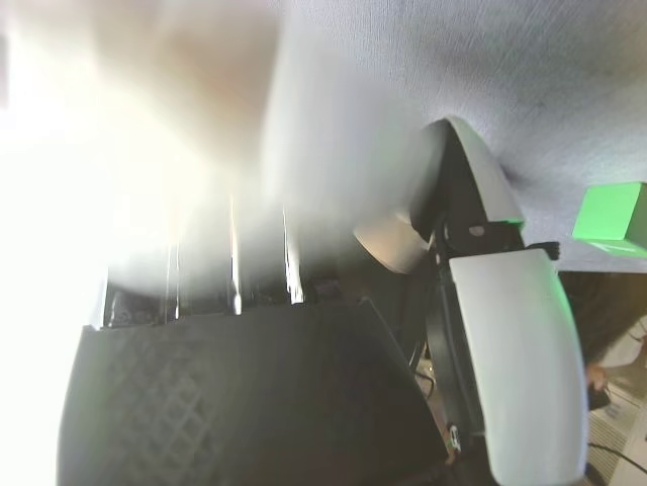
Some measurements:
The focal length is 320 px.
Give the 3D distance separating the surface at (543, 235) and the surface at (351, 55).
about 9.9 inches
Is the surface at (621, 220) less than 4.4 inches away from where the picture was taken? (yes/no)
no
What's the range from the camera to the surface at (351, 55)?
about 4.9 inches
